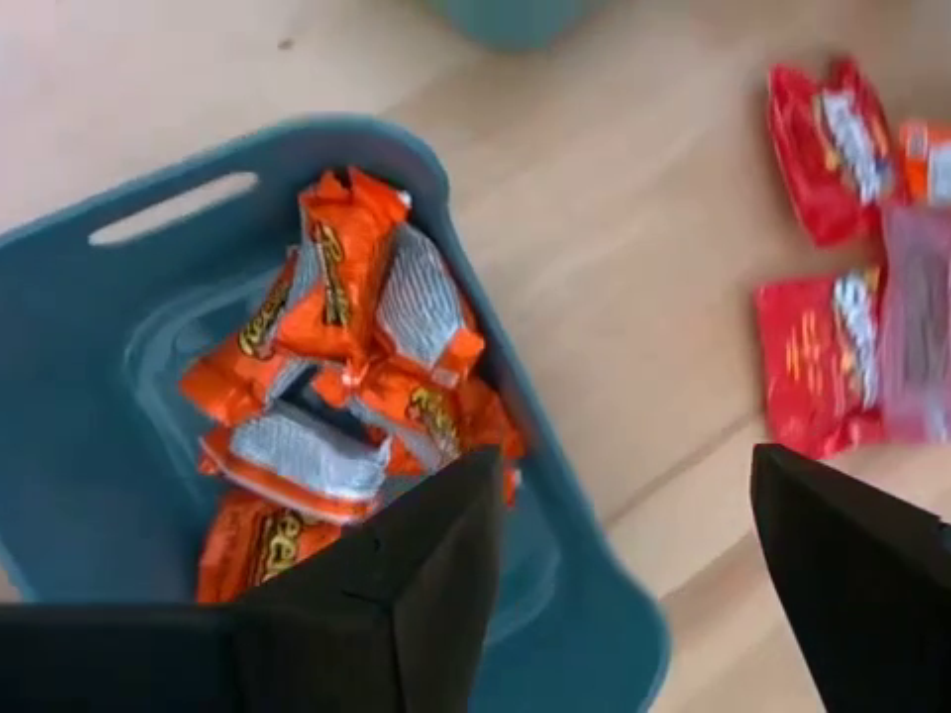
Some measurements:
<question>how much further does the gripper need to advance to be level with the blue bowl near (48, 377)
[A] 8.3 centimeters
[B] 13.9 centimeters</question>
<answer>A</answer>
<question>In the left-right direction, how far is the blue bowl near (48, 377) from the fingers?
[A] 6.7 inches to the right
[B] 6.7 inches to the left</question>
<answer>B</answer>
